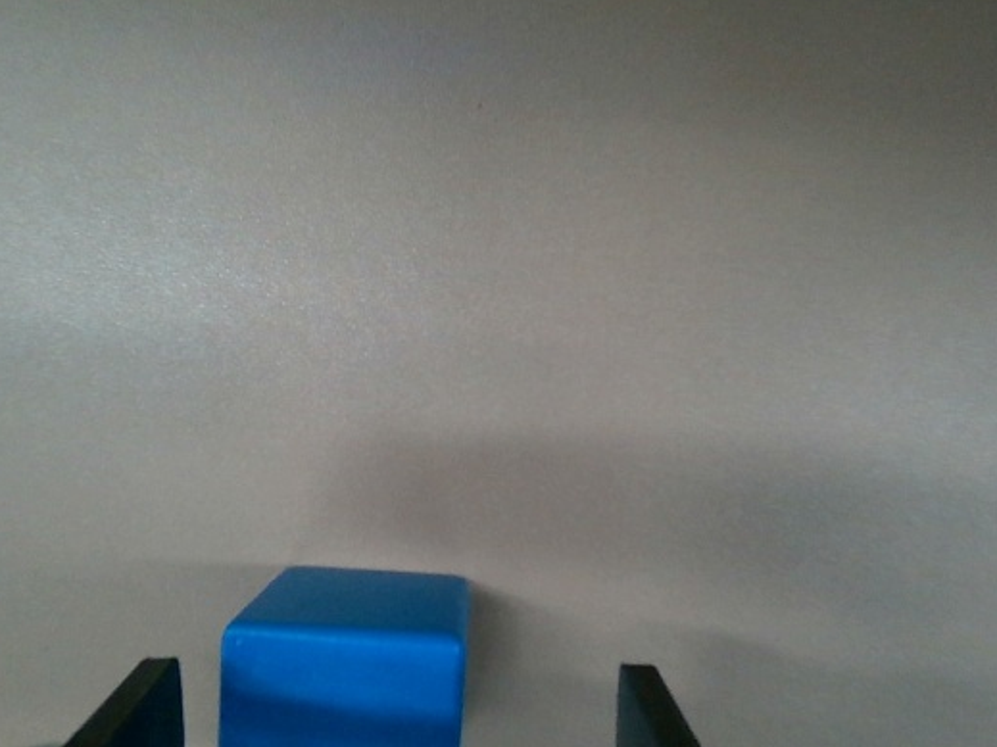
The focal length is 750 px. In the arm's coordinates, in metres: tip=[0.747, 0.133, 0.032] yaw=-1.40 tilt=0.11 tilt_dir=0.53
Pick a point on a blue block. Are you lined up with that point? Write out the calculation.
Blue block: at (342, 736)
Where the gripper would land: (407, 682)
Gap right in the image ~ -0.012 m
Gap up in the image ~ -0.004 m
Image right, in the arm's axes = (cos(yaw), sin(yaw)) = (cos(-1.40), sin(-1.40)) = (0.170, -0.985)
Image up, in the arm's axes = (-sin(yaw), cos(yaw)) = (0.985, 0.170)
Move = gap right * image right + gap up * image up = -0.012 * (0.170, -0.985) + (-0.004) * (0.985, 0.170) = (-0.006, 0.011) m
Target = tip + move = (0.747, 0.133) + (-0.006, 0.011) = (0.741, 0.144) m
Length of the move = sqrt((-0.006)**2 + 0.011**2) = 0.013 m
Lined up (within 0.02 m)? 0.013 < 0.02, so yes
